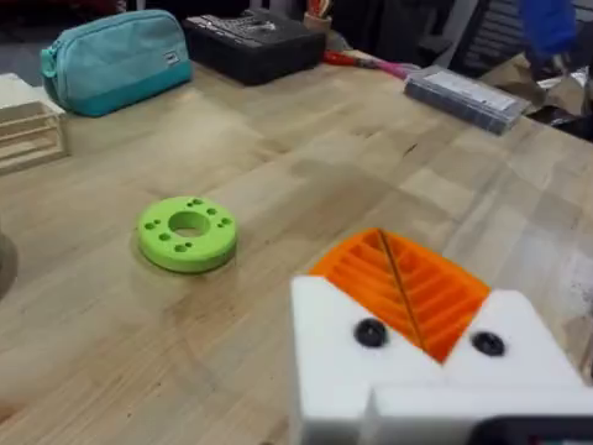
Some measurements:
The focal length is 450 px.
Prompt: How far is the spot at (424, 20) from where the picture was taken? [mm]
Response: 1661 millimeters

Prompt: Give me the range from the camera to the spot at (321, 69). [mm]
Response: 863 millimeters

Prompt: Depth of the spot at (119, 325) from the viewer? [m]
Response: 0.324 meters

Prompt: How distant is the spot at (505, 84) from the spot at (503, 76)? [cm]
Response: 3.1 centimeters

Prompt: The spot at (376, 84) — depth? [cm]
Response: 85.3 centimeters

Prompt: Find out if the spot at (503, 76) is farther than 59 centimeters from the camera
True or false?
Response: True

